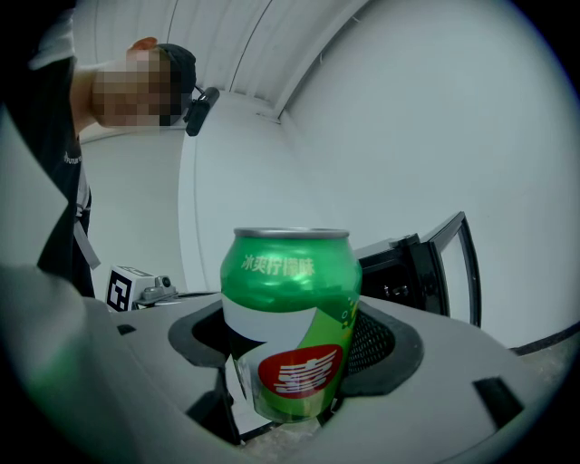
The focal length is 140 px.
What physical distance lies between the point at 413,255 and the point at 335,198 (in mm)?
969

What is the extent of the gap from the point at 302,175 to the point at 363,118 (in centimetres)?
72.5

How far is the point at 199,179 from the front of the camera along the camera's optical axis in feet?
2.55

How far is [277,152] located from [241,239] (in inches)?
54.87

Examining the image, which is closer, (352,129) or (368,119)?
(368,119)

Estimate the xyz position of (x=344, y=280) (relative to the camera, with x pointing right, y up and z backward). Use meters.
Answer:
(0.028, -0.026, -0.066)

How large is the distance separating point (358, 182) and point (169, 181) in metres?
1.48

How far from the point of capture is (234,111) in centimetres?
115.8

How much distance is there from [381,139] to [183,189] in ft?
4.30

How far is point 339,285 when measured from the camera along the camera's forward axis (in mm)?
63

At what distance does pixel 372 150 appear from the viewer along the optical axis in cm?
79.3

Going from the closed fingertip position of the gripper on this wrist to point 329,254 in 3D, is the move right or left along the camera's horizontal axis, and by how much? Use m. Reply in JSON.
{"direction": "right", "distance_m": 0.027}

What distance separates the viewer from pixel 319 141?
1.12 metres

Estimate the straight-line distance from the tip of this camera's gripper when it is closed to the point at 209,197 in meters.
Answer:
0.88

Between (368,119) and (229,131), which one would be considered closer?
(368,119)

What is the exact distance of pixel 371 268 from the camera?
10.16 inches

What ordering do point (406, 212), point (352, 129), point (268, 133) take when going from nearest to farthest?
1. point (406, 212)
2. point (352, 129)
3. point (268, 133)

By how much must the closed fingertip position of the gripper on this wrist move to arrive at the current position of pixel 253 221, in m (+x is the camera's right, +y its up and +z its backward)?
(-0.239, 0.107, -0.763)

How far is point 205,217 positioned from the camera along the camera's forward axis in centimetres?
72.8

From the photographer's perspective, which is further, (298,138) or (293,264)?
(298,138)

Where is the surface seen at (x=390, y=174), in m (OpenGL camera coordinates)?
(0.639, 0.358, -0.734)

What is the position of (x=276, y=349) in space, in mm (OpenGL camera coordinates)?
(-7, -61, -57)

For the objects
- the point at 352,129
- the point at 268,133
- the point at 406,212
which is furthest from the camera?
the point at 268,133

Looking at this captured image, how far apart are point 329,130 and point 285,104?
0.79 metres

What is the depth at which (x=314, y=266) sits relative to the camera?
0.205 ft

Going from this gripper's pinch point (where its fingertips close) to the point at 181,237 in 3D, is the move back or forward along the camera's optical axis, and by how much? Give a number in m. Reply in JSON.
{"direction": "forward", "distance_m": 0.506}

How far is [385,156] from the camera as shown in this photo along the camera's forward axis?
0.73 metres
